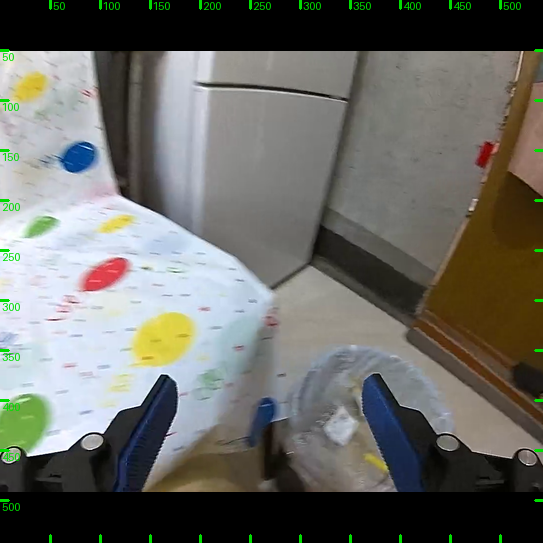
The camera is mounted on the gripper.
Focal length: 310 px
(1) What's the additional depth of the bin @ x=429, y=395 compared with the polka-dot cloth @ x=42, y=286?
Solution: 7.7 in.
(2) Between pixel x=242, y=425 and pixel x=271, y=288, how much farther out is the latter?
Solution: 30.5 in.
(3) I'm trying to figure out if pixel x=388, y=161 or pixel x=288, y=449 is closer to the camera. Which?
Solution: Pixel x=288, y=449.
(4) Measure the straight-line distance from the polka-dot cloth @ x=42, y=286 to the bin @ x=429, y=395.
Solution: 21.7 in.
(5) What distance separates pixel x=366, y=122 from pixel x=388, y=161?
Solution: 5.5 in.
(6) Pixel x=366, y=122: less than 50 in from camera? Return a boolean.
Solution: True
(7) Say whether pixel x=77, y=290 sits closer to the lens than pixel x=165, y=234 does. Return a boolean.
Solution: True
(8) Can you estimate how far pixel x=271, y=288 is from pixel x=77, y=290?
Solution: 30.6 in.
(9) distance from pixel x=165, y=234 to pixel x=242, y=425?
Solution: 7.8 in.
